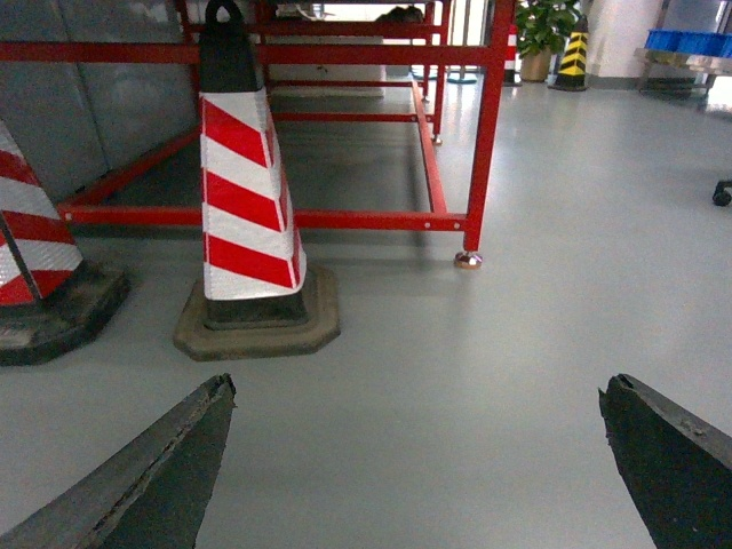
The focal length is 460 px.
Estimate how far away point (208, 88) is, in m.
0.828
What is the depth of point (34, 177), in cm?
100.5
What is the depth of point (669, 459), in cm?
7.8
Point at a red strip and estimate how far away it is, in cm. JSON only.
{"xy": [227, 130], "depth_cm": 86.1}
